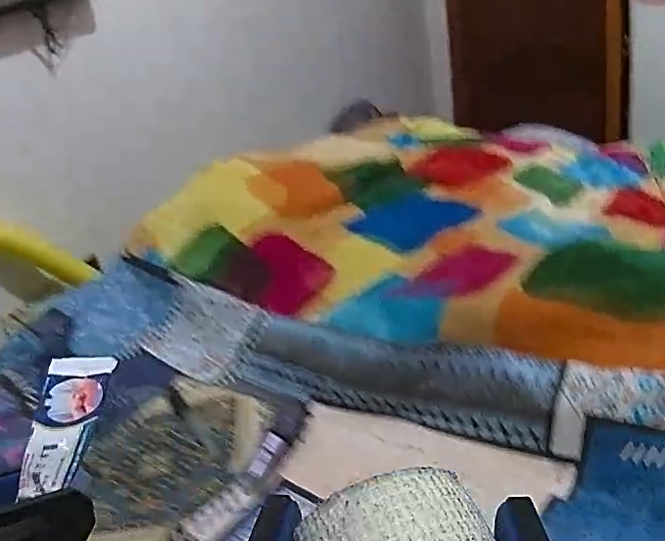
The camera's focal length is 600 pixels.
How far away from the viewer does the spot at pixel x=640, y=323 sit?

Around 47.9 cm

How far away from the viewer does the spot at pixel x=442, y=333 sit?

Around 54.6 cm

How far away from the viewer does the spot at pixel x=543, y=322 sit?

Around 50.5 cm

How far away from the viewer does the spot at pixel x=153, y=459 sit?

Around 50.3 cm

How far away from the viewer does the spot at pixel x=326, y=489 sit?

Around 43.4 cm

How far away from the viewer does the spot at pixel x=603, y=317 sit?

Around 49.3 cm

